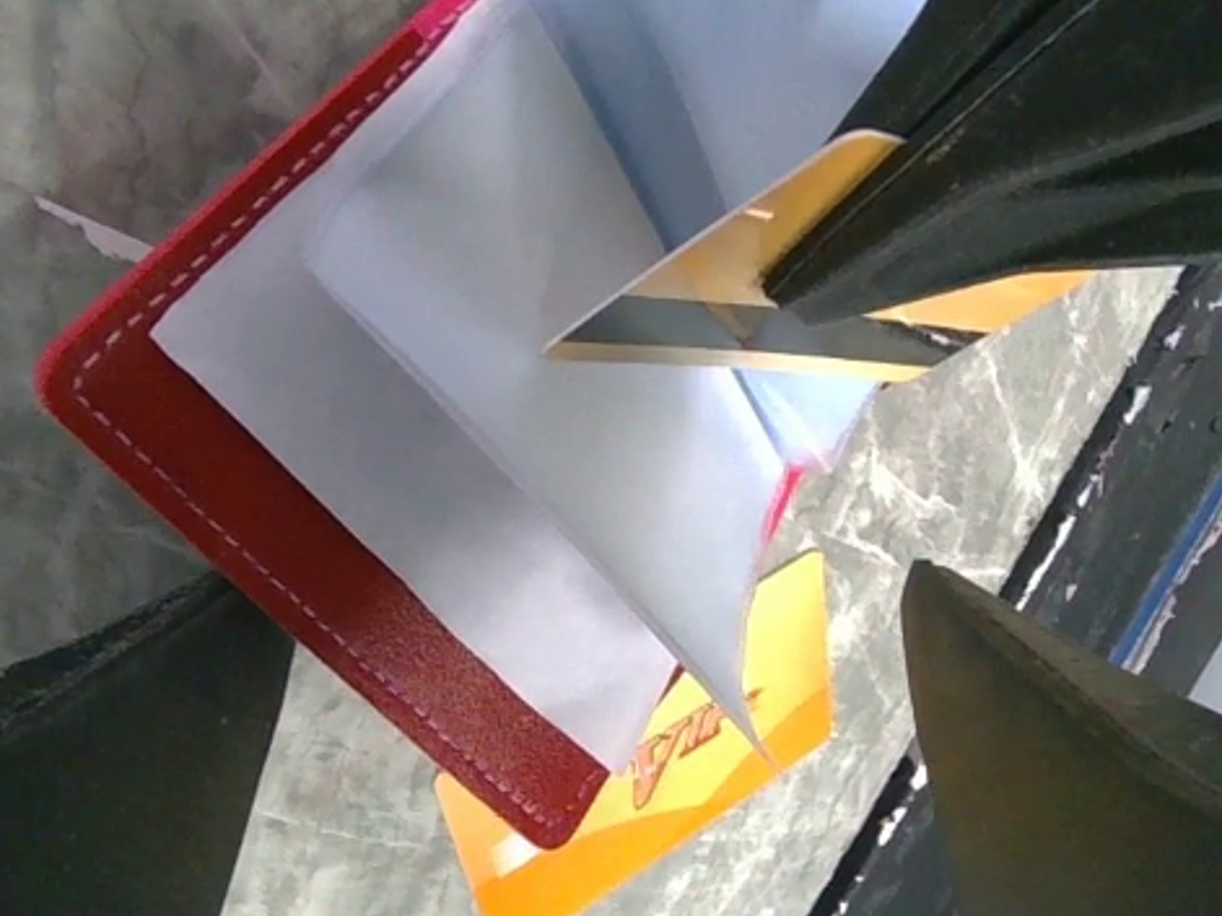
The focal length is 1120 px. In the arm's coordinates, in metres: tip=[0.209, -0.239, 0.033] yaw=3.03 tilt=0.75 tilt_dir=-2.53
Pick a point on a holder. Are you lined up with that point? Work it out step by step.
Holder: pixel (413, 660)
Spot straight below the gripper: (580, 573)
Error right in the picture ≈ -0.025 m
Error up in the picture ≈ -0.004 m
Picture right, in the arm's axes = (cos(yaw), sin(yaw)) = (cos(3.03), sin(3.03)) = (-0.994, 0.111)
Picture up, in the arm's axes = (-sin(yaw), cos(yaw)) = (-0.111, -0.994)
Move = error right × picture right + error up × picture up = -0.025 × (-0.994, 0.111) + (-0.004) × (-0.111, -0.994) = (0.025, 0.001) m
Goal = tip + move = (0.209, -0.239) + (0.025, 0.001) = (0.234, -0.238) m
Distance to move = √(0.025² + 0.001²) = 0.025 m
Lined up (within 0.02 m)? 0.025 ≥ 0.02, so no
